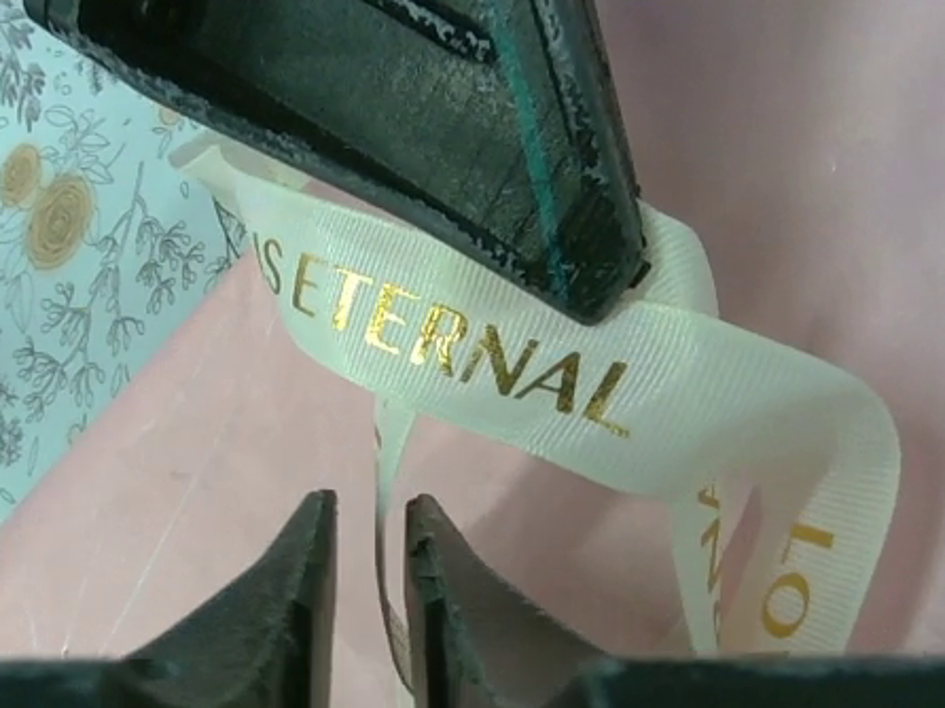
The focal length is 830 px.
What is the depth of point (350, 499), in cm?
18.4
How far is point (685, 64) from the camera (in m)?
0.146
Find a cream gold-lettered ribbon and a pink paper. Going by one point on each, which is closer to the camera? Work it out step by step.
Cream gold-lettered ribbon: at (660, 401), depth ≈ 10.8 cm
Pink paper: at (837, 75), depth ≈ 12.9 cm
Depths: 10.8 < 12.9
Closer to the camera: cream gold-lettered ribbon
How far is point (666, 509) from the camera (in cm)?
14.3
